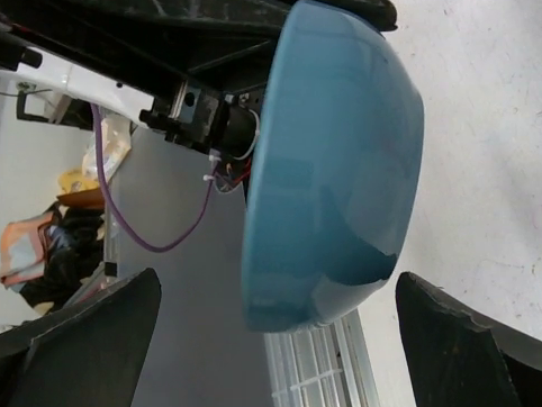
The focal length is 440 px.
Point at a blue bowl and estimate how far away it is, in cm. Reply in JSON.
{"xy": [336, 157], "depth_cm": 11.0}
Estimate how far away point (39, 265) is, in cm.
267.8
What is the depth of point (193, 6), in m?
0.142
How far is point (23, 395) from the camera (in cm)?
7.6
